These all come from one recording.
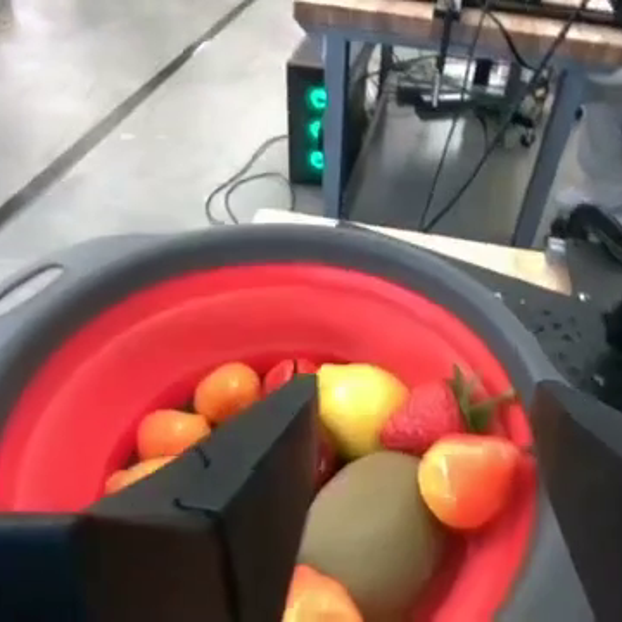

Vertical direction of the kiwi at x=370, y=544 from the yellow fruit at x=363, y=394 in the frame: down
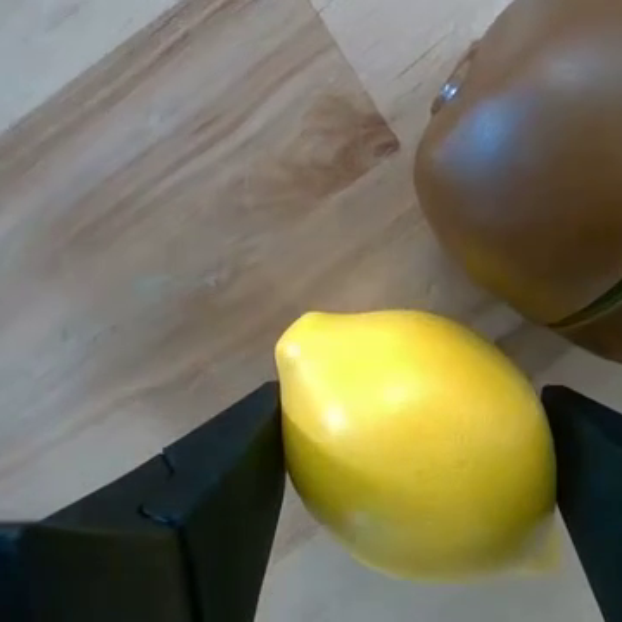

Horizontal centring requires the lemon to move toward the left.
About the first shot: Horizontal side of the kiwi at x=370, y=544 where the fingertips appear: right
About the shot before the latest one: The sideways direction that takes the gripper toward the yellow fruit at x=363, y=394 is left.
